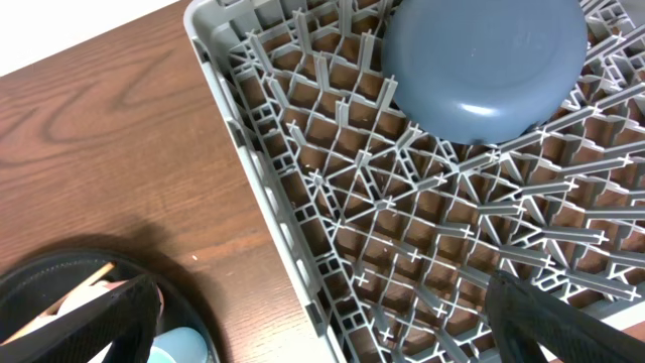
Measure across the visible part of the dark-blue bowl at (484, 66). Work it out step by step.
Physical size: about 18.4 cm
Edge pixels: (384, 72), (579, 72)
Size in the image = 579 - 384 = 195 px
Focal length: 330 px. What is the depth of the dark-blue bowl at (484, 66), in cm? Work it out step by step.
Distance from the camera = focal length * physical size / size in the image = 330 * 18.4 / 195 = 31.1 cm
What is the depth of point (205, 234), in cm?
41.1
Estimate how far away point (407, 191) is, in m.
0.387
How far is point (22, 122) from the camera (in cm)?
44.4
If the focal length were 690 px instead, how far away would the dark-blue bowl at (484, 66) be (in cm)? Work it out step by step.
Distance from the camera = focal length * physical size / size in the image = 690 * 18.4 / 195 = 65.1 cm
